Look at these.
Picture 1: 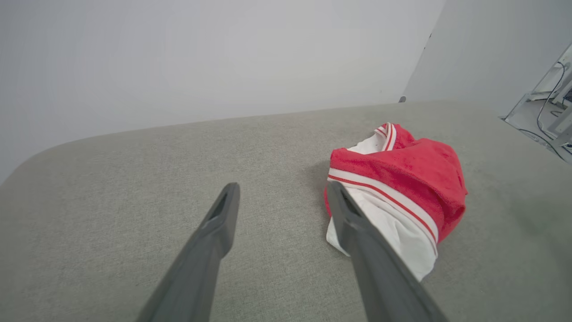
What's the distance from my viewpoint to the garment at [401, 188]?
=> ~244mm.
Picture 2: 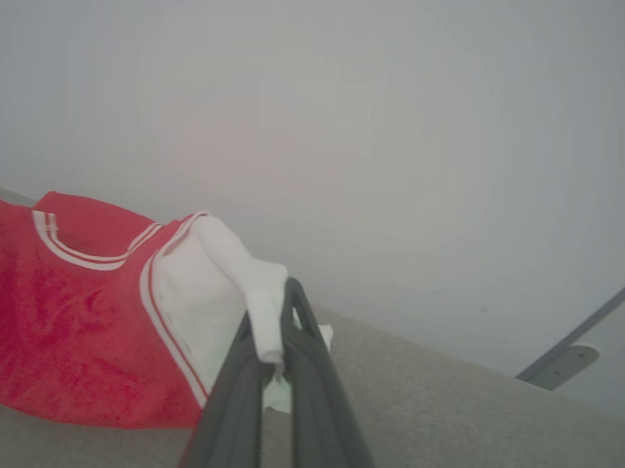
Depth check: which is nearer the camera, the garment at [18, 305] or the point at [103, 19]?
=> The garment at [18, 305].
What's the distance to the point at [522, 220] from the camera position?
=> ~366mm.
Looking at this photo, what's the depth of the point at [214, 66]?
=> ~327mm.
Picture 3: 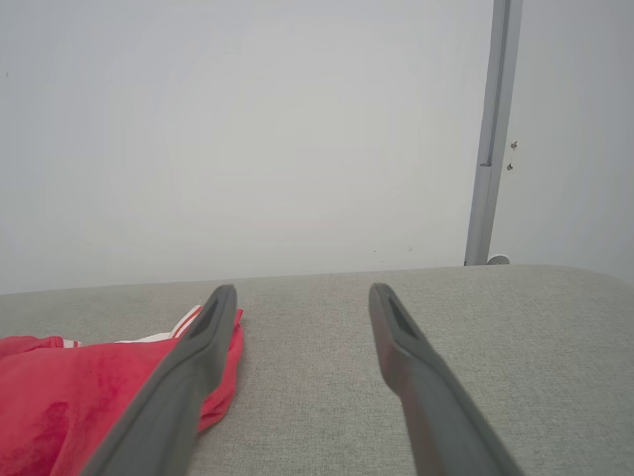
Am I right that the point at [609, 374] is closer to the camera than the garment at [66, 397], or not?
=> No.
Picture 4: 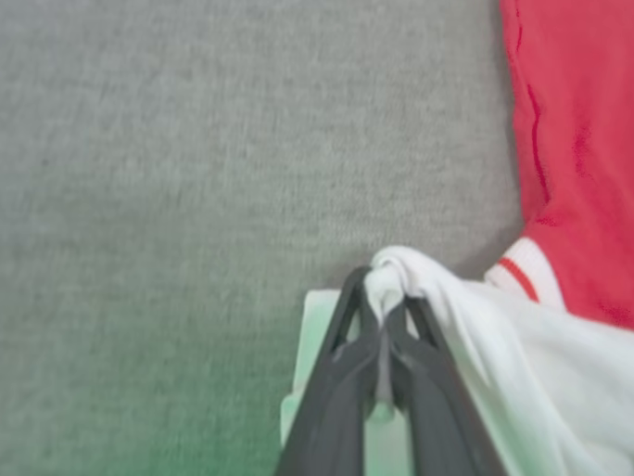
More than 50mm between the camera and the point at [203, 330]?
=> Yes.
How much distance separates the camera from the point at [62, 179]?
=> ~128mm.
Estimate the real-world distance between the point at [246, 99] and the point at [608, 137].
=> ~115mm.
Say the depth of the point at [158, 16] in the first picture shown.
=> ~397mm.
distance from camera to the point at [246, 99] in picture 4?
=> ~141mm.
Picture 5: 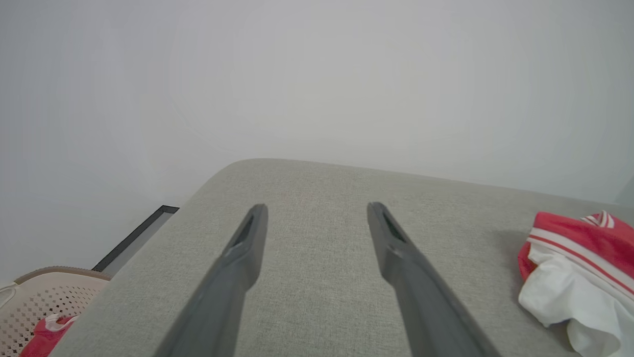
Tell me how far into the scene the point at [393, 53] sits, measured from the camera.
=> ~524mm.
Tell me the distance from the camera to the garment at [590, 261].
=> ~238mm.
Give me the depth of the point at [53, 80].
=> ~494mm.
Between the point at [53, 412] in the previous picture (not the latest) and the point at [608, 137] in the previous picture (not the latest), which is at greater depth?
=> The point at [608, 137] in the previous picture (not the latest).
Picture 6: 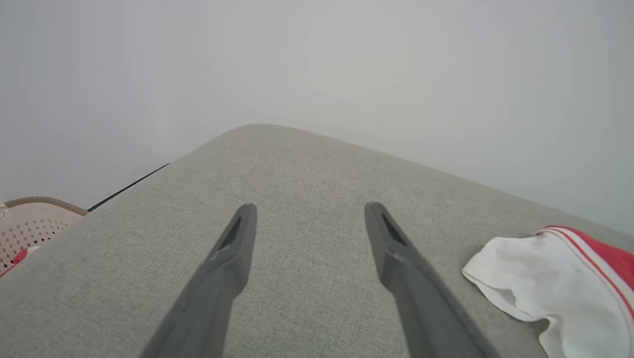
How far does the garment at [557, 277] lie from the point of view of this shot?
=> ~230mm.
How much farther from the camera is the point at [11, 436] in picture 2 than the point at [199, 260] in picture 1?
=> 122mm.
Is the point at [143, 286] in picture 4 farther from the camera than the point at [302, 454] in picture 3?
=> No.
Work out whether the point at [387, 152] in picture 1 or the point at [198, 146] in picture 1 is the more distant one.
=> The point at [198, 146] in picture 1.
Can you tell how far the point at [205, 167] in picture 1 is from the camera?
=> ~331mm.
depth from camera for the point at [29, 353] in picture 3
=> ~213mm.
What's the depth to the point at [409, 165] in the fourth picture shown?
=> ~133mm.
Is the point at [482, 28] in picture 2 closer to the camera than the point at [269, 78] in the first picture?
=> Yes.
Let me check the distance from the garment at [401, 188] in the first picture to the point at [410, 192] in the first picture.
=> ~9mm.
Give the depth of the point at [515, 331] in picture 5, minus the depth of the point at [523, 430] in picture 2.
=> -52mm.
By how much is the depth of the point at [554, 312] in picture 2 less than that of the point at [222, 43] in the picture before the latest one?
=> 138mm.
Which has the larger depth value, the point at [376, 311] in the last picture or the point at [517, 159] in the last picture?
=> The point at [517, 159] in the last picture.
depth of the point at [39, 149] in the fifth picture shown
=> ~491mm.
